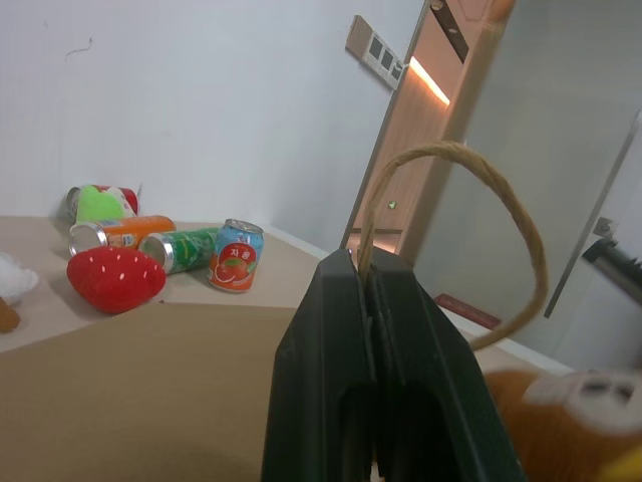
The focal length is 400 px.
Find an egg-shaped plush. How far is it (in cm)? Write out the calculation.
Position in the image: (116, 278)
Endpoints: (79, 293), (150, 258)
Size in the image = √((150 - 79)² + (293 - 258)²) = 79 px
Actual size ≈ 7.3 cm
Depth = focal length × actual size / size in the image = 400 × 7.3 / 79 = 37.0 cm
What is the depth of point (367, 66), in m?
1.137
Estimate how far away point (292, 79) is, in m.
0.897
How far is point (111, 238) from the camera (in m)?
0.459
